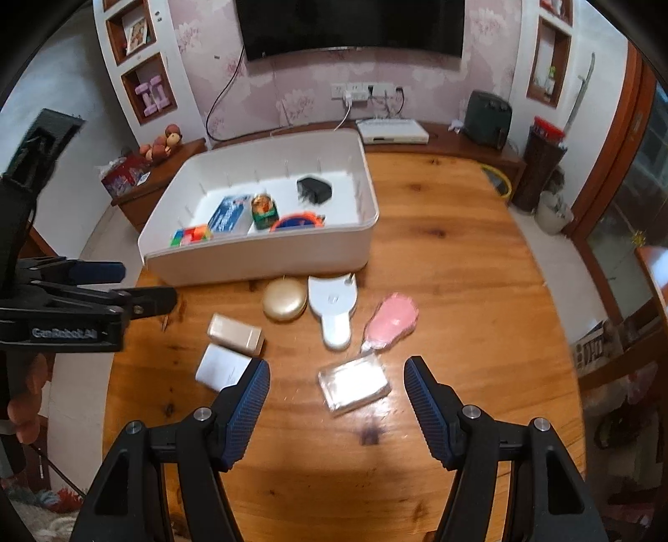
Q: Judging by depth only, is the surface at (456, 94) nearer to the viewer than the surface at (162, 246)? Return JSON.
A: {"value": false}
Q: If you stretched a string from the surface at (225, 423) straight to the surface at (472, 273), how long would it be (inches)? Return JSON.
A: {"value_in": 12.9}
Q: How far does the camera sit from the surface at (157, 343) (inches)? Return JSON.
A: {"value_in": 11.1}
